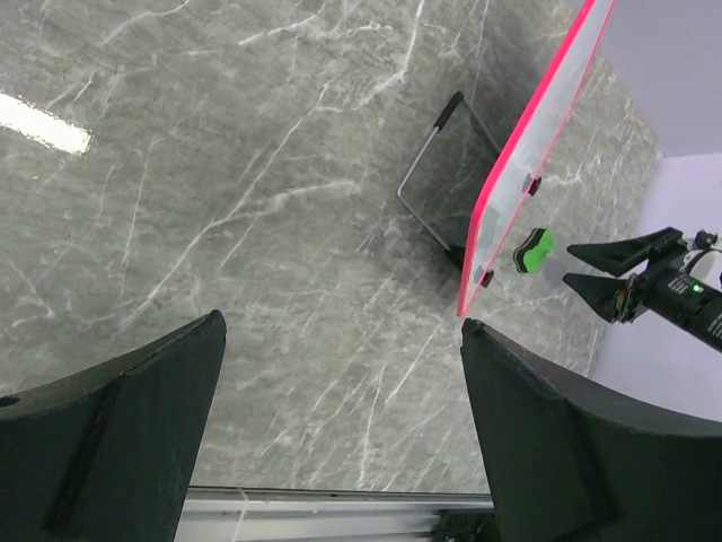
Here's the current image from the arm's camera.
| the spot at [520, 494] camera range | 3.7 inches |
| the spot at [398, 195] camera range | 18.7 inches |
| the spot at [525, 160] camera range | 14.9 inches |
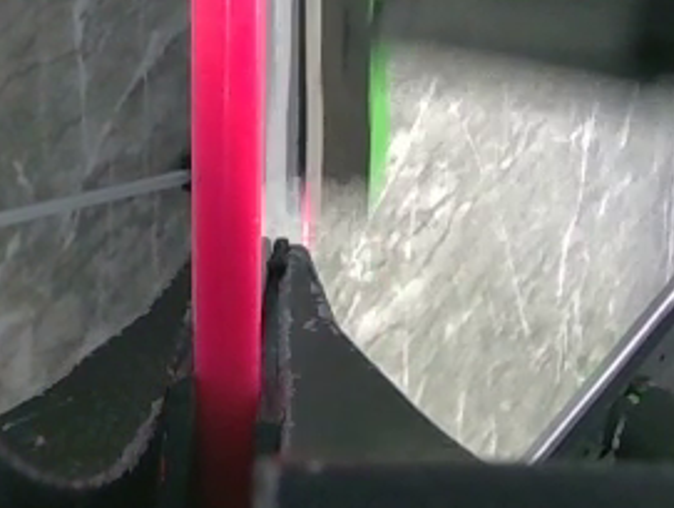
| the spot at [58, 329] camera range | 13.2 inches |
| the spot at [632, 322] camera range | 26.5 inches |
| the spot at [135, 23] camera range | 12.6 inches |
